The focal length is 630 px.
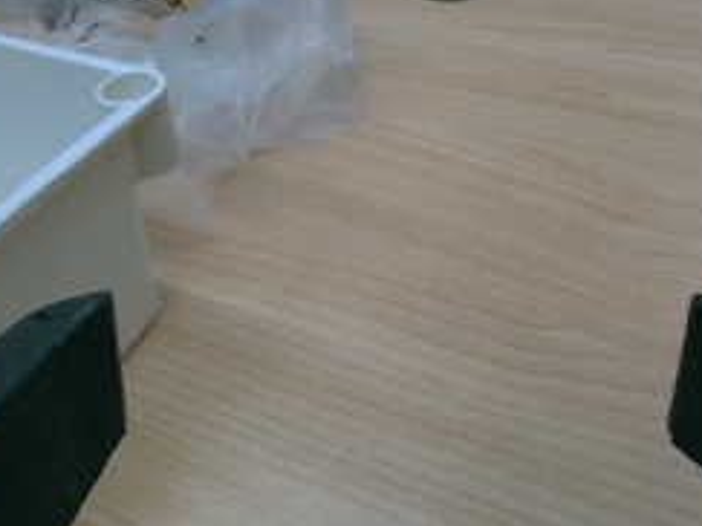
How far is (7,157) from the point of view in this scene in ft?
0.708

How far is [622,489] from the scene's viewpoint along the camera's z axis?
171 mm

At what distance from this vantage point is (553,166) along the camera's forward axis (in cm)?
27.0

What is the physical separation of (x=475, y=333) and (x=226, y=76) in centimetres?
14.7

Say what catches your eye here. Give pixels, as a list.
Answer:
- clear plastic bag [249,47]

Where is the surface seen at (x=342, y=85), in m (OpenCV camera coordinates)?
(-0.004, -0.081, 0.290)

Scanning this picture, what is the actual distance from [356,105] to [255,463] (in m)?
0.179

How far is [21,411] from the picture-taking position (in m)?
0.067

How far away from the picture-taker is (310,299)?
0.221 meters

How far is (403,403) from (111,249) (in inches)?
3.80

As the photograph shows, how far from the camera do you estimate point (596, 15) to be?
14.42 inches

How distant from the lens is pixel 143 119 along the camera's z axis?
0.166m

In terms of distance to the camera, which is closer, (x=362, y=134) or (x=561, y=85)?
(x=362, y=134)

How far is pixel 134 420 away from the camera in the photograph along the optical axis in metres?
0.188

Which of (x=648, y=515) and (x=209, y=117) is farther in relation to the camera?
(x=209, y=117)

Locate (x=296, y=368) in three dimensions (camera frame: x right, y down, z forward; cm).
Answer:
(-1.8, 3.4, 20.1)

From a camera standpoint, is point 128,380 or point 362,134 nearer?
point 128,380

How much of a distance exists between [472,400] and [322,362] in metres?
0.048
